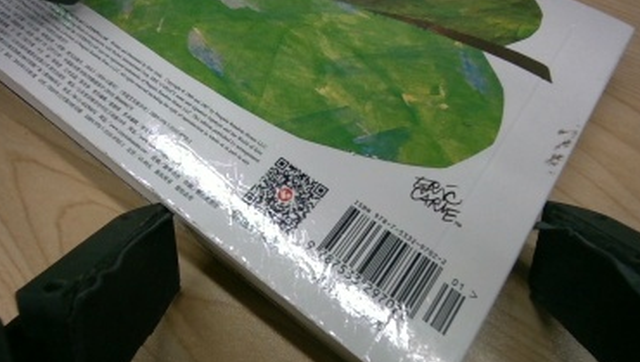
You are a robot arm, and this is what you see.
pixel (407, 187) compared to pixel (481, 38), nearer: pixel (407, 187)
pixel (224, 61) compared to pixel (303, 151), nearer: pixel (303, 151)
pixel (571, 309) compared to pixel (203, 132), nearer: pixel (571, 309)
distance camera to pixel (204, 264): 0.100 m
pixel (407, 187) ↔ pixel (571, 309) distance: 0.040 m
